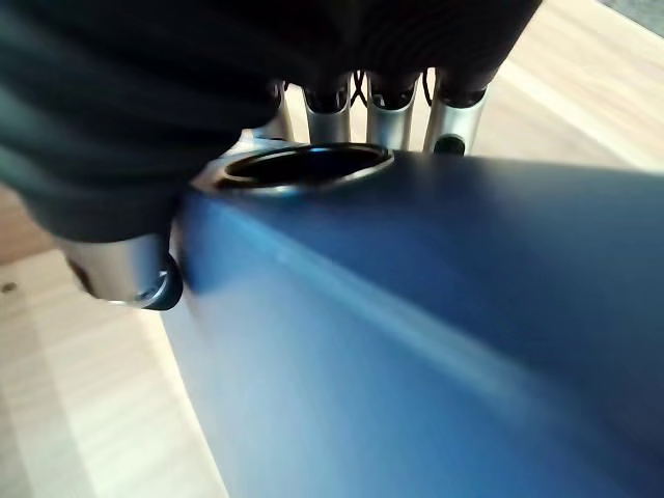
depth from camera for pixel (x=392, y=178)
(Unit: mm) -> From the lens, pixel (x=392, y=178) is about 84 mm away.
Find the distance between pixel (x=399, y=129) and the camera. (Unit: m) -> Along the camera's viewing axis, pixel (x=399, y=129) is 0.130 m out.
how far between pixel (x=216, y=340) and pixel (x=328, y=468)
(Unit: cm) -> The distance from pixel (x=216, y=340) to pixel (x=328, y=468) is 5.0 cm.
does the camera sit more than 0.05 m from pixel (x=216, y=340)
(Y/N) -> Y
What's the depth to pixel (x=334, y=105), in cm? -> Along the camera's viewing axis, pixel (x=334, y=105) is 12.6 cm out.
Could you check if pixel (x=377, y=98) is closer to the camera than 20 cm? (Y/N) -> Y
